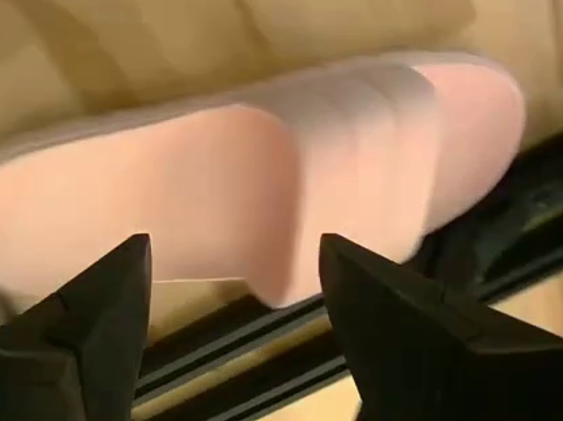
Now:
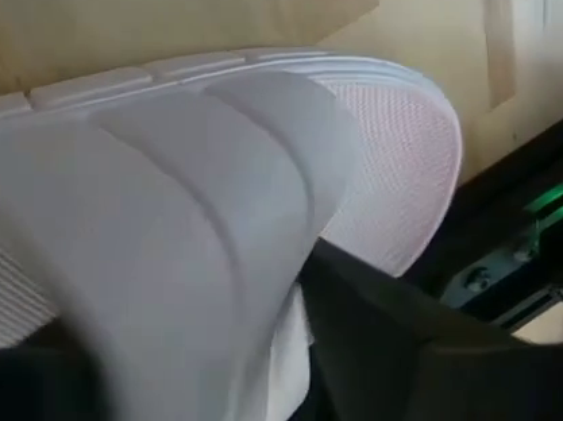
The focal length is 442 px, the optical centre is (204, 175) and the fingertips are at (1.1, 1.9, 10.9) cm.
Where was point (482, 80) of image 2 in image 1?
[552, 67]
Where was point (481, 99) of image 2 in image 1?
[552, 80]
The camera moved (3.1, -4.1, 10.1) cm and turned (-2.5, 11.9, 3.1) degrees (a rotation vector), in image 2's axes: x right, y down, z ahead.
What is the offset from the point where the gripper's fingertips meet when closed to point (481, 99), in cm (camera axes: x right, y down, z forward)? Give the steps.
In image 1: (552, 80)
Lens distortion: too large to triangulate
Depth ≈ 14.6 cm
Right of the camera ≈ 9.3 cm
Down from the camera ≈ -2.6 cm
Offset = (right, down, depth) - fingertips = (9.3, -2.6, 14.6) - (1.1, 1.9, 10.9) = (8.2, -4.5, 3.7) cm
If I closed now, would that point be between the fingertips? no
